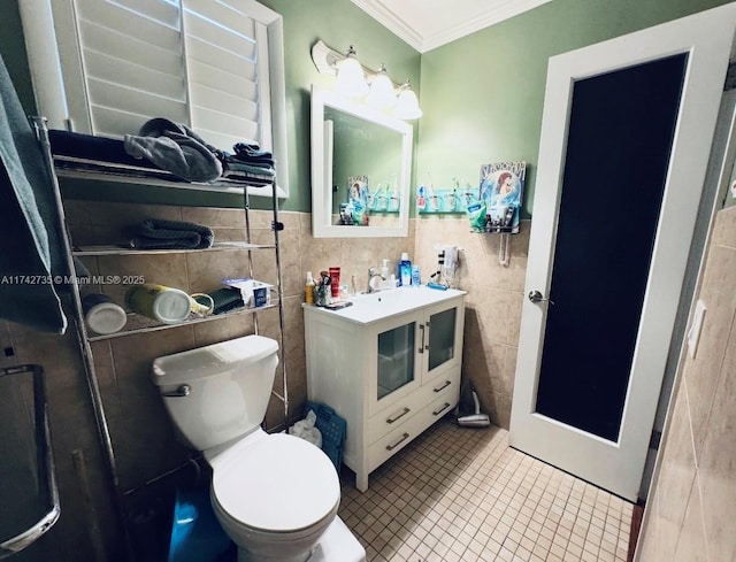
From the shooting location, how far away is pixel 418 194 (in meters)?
2.17

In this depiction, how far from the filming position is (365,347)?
137 centimetres

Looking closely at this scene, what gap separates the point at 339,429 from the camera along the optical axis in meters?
1.53

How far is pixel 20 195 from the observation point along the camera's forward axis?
1.87 ft

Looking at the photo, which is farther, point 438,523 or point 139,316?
point 438,523

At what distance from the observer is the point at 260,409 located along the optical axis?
1312 mm

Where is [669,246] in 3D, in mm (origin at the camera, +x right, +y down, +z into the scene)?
(1237, -141, 1272)

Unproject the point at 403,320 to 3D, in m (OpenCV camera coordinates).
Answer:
(0.17, 0.19, 1.54)

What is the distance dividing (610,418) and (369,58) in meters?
2.29

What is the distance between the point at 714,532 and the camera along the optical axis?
403mm

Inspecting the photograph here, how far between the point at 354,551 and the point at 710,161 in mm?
1952

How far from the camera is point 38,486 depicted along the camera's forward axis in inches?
29.0

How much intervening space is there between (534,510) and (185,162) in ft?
6.52

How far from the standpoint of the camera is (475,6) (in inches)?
65.6

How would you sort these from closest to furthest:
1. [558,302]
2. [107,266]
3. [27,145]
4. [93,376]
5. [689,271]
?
[27,145], [93,376], [107,266], [689,271], [558,302]

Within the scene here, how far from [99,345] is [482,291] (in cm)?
188

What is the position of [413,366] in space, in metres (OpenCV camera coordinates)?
(0.25, 0.46, 1.69)

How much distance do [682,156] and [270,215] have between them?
5.61ft

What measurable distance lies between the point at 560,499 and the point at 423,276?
4.64ft

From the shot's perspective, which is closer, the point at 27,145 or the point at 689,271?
the point at 27,145

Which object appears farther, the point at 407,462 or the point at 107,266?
the point at 407,462

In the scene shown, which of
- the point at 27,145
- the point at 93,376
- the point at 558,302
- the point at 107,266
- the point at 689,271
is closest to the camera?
the point at 27,145

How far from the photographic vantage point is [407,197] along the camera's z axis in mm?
2105
